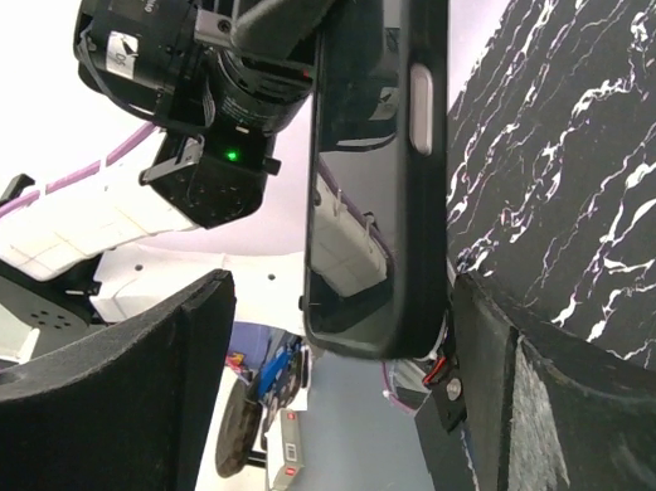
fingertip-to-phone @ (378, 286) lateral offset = Right by 1.0cm.
